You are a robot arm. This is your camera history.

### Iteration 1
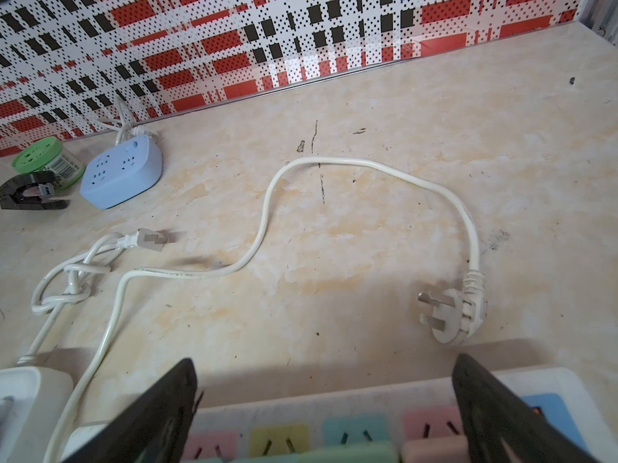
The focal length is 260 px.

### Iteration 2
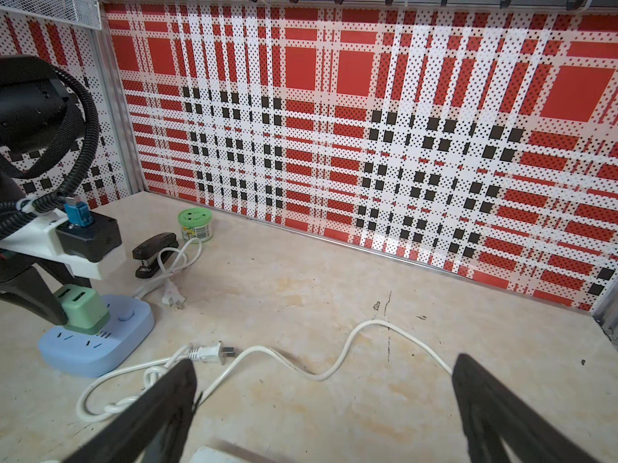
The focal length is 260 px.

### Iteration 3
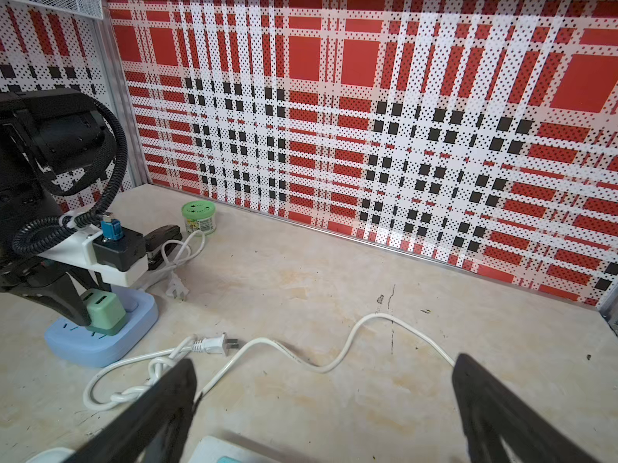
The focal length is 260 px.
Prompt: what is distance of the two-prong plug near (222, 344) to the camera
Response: roughly 13.3 in

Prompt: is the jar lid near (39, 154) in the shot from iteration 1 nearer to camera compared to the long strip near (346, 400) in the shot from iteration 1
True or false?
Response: false

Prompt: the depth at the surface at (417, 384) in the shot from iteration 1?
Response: roughly 5.5 in

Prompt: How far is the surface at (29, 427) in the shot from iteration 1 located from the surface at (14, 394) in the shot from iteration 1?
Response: roughly 1.3 in

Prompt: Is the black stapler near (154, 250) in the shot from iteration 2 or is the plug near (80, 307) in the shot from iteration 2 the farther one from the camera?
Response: the black stapler

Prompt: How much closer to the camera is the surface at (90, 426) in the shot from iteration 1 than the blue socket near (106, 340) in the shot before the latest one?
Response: 6.3 in

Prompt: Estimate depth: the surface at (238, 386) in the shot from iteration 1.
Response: roughly 7.6 in

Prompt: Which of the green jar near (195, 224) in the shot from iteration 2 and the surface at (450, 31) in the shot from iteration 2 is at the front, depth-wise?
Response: the surface at (450, 31) in the shot from iteration 2

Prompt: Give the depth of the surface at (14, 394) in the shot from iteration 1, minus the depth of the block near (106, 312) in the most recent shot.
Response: -4.2 in

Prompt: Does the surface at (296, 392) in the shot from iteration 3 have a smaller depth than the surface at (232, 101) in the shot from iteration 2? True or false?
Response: true

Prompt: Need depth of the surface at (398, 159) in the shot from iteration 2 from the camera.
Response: roughly 21.4 in

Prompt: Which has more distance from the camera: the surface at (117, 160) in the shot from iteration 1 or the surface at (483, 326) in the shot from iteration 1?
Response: the surface at (117, 160) in the shot from iteration 1

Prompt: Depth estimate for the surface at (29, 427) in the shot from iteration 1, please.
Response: roughly 7.7 in

